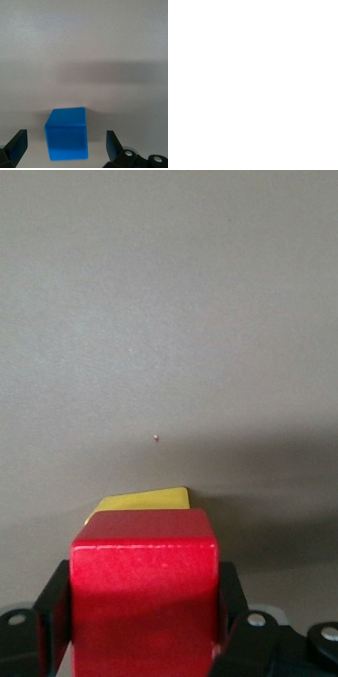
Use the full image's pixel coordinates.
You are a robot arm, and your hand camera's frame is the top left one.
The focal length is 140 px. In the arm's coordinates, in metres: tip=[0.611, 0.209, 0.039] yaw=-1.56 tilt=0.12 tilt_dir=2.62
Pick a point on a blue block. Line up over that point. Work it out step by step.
Blue block: at (66, 133)
Spot straight below the gripper: (68, 133)
Offset right in the image ≈ -0.001 m
Offset up in the image ≈ 0.002 m
Image right, in the arm's axes = (cos(yaw), sin(yaw)) = (cos(-1.56), sin(-1.56)) = (0.011, -1.000)
Image up, in the arm's axes = (-sin(yaw), cos(yaw)) = (1.000, 0.011)
Move = offset right × image right + offset up × image up = -0.001 × (0.011, -1.000) + 0.002 × (1.000, 0.011) = (0.002, 0.001) m
Target = tip + move = (0.611, 0.209) + (0.002, 0.001) = (0.613, 0.210) m
Length of the move = √(0.002² + 0.001²) = 0.002 m
Lined up before moving (within 0.02 m)? 0.002 < 0.02, so yes
